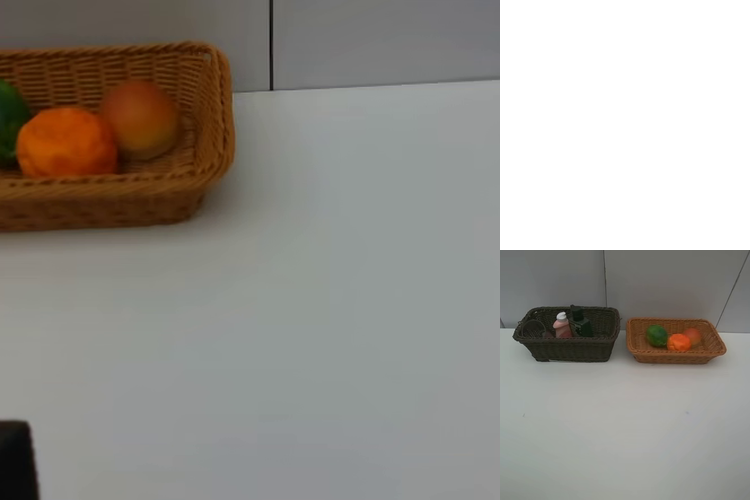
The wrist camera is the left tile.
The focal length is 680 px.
Q: From the tips of the fingers, how far forward along the approach axis is the tan basket at x=67, y=203? Use a full sentence.
A: Moving straight along its axis, the tool tip reaches the level of the tan basket at x=67, y=203 after 39.9 cm.
Q: Give the lateral move that would center the gripper on the tan basket at x=67, y=203. Use a full sentence.
A: Compared with the fingertips, the tan basket at x=67, y=203 sits off to the side by 14.6 cm left.
